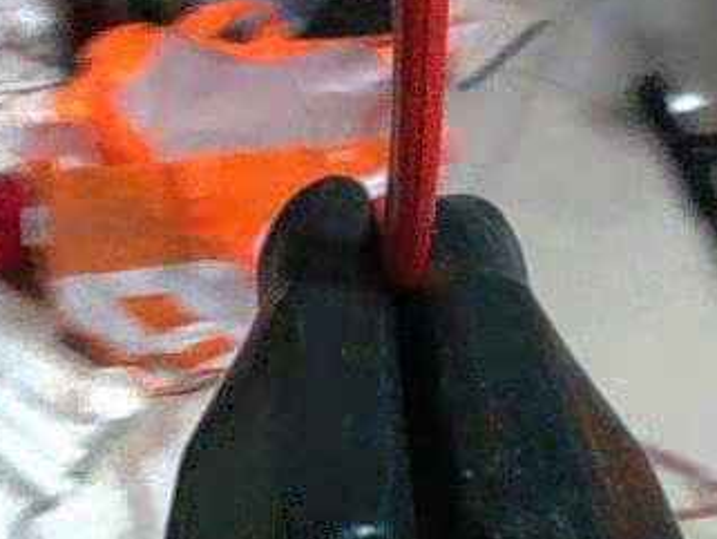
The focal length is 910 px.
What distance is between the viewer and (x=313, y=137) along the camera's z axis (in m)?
0.870

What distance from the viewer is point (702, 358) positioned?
975 millimetres

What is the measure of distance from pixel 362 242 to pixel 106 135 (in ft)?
2.278

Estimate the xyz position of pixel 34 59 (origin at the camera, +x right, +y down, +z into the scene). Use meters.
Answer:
(-0.350, -0.225, 0.940)

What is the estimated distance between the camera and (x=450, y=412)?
6.7 cm

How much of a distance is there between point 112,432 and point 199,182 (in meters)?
0.280

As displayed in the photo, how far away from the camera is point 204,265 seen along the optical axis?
0.752m

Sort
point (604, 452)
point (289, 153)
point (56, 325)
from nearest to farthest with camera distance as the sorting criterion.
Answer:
point (604, 452) < point (289, 153) < point (56, 325)

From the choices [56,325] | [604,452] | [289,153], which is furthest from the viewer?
[56,325]

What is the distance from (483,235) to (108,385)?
814mm

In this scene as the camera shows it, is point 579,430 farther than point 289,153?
No

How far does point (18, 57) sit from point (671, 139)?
79.3 cm

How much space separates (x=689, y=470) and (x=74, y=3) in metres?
0.768

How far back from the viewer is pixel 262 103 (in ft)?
2.688

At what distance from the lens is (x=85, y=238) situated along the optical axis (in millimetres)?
721

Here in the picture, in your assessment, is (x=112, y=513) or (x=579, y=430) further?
(x=112, y=513)

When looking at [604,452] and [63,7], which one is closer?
[604,452]

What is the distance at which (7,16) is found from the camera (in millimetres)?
919

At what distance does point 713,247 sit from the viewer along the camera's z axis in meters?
1.073

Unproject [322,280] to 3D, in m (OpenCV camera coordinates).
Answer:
(-0.003, 0.001, 0.076)

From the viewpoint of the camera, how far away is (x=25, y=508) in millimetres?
785

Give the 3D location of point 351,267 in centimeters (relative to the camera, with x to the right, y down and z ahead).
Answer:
(-0.1, 0.0, 7.9)
